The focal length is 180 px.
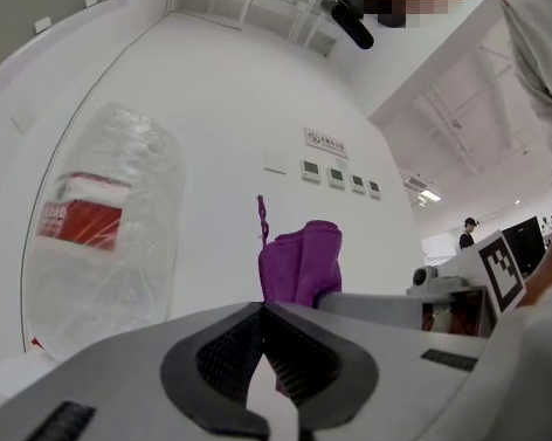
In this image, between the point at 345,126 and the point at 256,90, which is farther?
the point at 345,126

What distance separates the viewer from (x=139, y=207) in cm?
20.7

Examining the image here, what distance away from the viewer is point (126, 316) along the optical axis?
157mm

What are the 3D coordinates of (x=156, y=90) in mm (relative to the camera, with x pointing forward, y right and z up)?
(547, -508, 560)

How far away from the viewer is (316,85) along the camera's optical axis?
109.2 centimetres

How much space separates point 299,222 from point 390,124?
4.536ft

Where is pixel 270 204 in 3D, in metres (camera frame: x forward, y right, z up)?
(0.588, -0.017, 0.055)

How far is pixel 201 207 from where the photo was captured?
0.488 meters

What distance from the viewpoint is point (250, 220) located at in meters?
0.540

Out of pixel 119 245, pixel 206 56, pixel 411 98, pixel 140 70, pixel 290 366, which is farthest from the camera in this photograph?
pixel 411 98

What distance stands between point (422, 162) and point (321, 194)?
4523mm

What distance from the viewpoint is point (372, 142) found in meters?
1.084

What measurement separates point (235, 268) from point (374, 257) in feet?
1.940

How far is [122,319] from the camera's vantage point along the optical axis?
151 millimetres

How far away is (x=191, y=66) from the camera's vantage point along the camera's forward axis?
2.242ft

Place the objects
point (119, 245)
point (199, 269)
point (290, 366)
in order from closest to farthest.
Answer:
point (290, 366)
point (119, 245)
point (199, 269)

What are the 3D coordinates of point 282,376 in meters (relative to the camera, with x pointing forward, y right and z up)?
(0.086, 0.005, -0.093)

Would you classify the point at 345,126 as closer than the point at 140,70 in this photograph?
No

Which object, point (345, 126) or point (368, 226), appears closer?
point (368, 226)

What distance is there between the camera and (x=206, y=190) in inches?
20.10

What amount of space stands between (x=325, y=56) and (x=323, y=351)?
2.604 metres

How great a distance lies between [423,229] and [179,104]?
6.847 meters

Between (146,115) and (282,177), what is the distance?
576mm
